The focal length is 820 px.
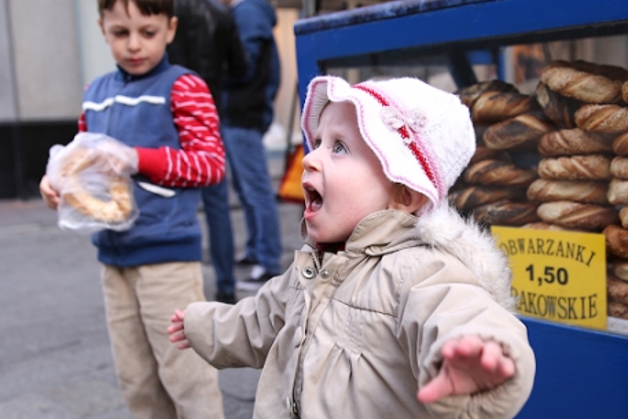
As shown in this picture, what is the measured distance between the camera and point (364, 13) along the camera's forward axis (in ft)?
7.59

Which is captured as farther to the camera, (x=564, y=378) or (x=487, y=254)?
(x=564, y=378)

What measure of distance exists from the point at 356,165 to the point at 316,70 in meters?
1.03

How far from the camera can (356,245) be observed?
4.98 ft

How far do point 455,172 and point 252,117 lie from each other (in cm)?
434

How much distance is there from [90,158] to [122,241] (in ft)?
0.91

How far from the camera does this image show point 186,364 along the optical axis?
8.76ft

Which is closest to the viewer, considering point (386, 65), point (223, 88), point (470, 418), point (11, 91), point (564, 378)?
point (470, 418)

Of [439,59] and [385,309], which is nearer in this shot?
[385,309]

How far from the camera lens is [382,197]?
1.57 meters

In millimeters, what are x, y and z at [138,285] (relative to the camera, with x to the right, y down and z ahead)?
(-563, 246, 2708)

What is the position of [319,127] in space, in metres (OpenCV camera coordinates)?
(0.01, -0.16, 1.67)

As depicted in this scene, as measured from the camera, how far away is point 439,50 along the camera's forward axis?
2287 mm

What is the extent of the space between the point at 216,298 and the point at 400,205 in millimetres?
3762

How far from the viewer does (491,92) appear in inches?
89.2

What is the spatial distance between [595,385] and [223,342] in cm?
90

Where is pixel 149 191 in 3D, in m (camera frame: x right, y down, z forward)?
(-0.52, -0.05, 2.67)

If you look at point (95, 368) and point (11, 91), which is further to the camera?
point (11, 91)

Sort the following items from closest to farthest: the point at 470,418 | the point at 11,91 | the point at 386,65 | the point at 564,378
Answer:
the point at 470,418 < the point at 564,378 < the point at 386,65 < the point at 11,91

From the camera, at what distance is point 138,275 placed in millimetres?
2720

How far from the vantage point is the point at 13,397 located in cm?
409

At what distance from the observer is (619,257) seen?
1985 mm

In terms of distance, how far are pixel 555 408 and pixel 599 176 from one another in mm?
599
